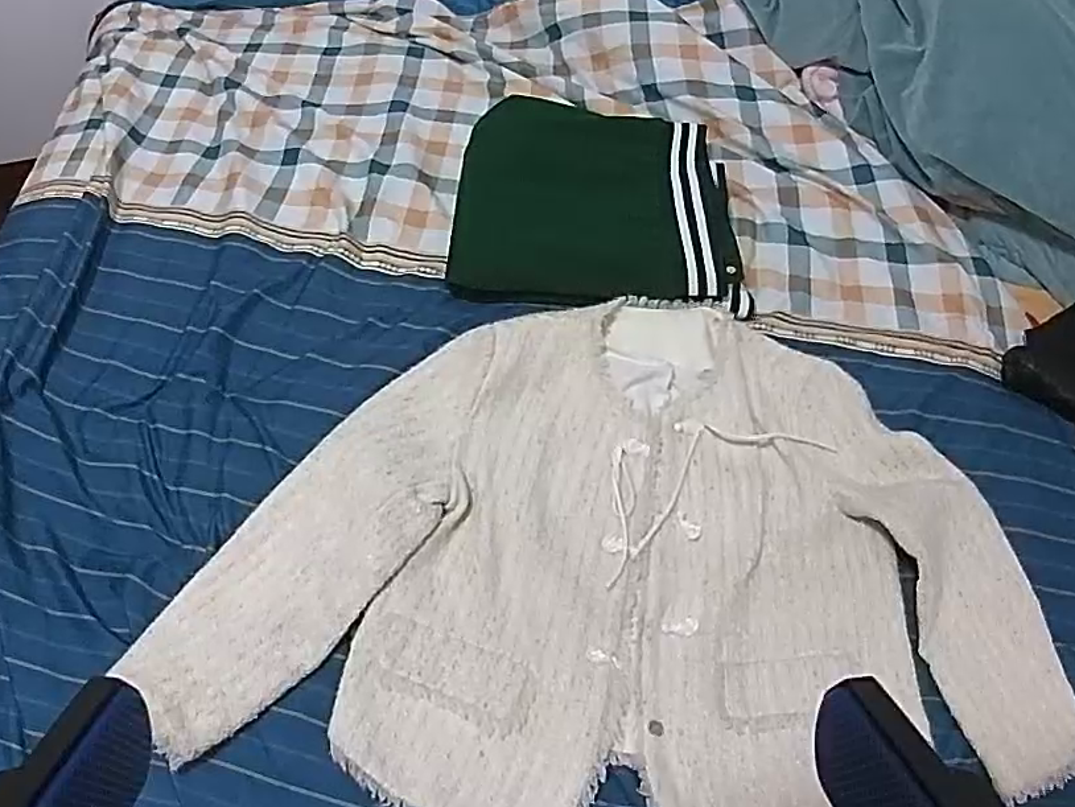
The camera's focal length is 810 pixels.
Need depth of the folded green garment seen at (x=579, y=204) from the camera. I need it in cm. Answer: 88.3 cm
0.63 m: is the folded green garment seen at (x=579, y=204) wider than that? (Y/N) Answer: N
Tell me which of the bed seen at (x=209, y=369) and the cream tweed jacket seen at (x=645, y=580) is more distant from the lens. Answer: the bed
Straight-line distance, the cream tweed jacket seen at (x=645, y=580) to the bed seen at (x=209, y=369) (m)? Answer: 0.503 m
